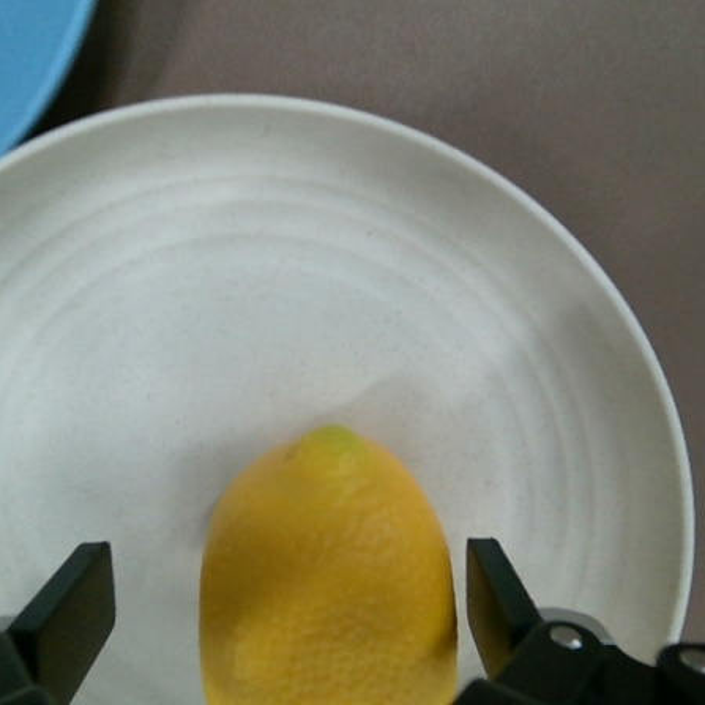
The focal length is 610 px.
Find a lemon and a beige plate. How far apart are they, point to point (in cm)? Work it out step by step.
Lemon: at (330, 578), depth ≈ 12.5 cm
Beige plate: at (218, 278), depth ≈ 16.0 cm
Difference across the image ≈ 7.1 cm
Depth difference = 16.0 - 12.5 = 3.5 cm
Distance = √(difference across the image² + depth difference²) = √(7.1² + 3.5²) = 7.9 cm
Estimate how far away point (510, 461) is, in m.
0.167
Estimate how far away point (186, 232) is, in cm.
15.6
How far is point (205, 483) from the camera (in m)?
0.172
